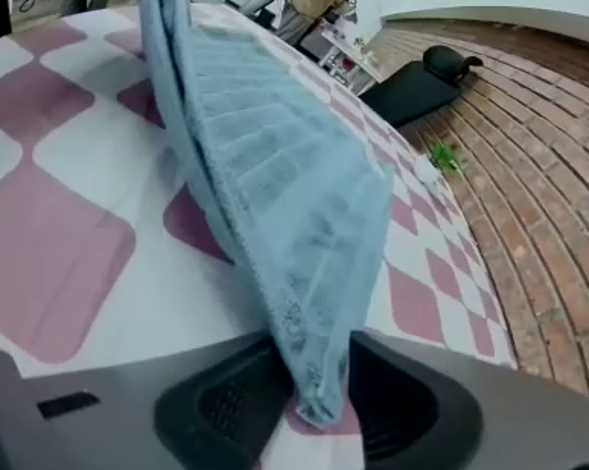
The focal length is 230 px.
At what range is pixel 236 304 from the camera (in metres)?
0.114

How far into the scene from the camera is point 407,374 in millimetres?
64

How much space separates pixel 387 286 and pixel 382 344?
0.351 ft

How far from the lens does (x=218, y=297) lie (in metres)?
0.111

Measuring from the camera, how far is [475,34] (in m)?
0.734

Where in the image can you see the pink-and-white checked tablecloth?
(35, 233)

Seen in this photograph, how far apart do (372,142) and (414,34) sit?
2.173 m

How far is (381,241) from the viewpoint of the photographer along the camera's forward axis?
0.667 feet

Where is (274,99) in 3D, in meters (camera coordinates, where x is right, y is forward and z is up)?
(-0.025, 0.232, 0.150)

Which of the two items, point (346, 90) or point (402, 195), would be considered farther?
point (346, 90)

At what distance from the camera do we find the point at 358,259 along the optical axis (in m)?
0.162

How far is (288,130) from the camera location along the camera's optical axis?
0.688 ft

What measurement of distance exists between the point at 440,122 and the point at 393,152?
606 millimetres

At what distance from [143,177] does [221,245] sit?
0.193 ft

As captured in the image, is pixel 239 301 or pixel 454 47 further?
pixel 454 47

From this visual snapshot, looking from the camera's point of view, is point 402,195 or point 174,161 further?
point 402,195

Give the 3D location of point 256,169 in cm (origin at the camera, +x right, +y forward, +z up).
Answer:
(-2.8, 16.0, 4.6)

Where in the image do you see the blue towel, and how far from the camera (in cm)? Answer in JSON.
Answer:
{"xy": [270, 180], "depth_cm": 16.1}

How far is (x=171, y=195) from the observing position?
0.402ft

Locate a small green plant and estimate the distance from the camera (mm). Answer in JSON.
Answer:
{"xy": [446, 155], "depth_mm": 400}
